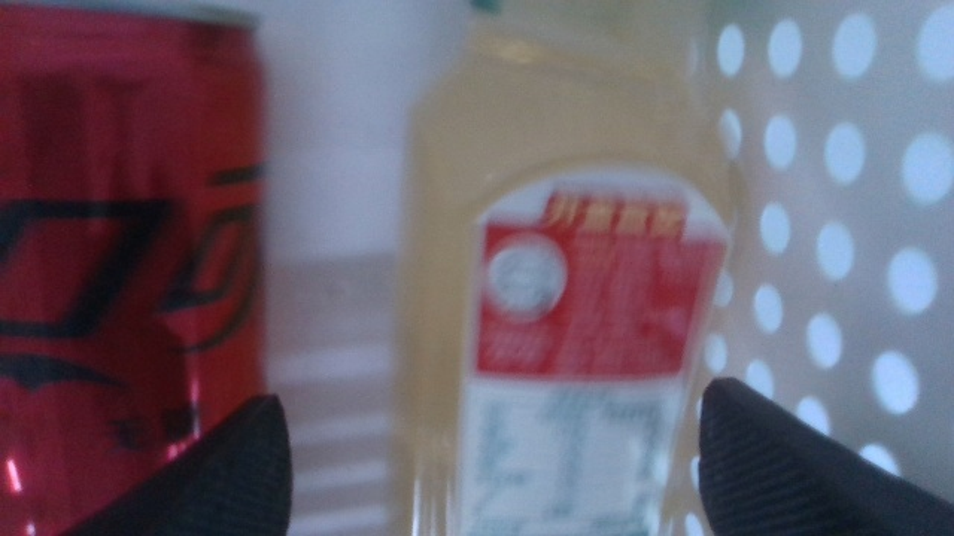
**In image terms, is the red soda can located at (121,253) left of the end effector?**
yes

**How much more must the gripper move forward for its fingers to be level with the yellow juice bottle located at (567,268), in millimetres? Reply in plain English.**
Measured along the approach axis, the fingertips are short of the yellow juice bottle located at (567,268) by 40 millimetres.

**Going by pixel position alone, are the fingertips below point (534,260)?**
Yes.

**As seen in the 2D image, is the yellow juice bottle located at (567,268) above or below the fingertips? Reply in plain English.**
The yellow juice bottle located at (567,268) appears above the fingertips in the 2D image.

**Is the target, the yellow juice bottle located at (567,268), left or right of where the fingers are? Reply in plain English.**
To center on the yellow juice bottle located at (567,268), the arm must translate right.

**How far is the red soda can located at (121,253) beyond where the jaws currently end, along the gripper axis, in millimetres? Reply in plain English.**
Projected onto the approach axis, the distance from the fingertips to the red soda can located at (121,253) comes to 47 millimetres.

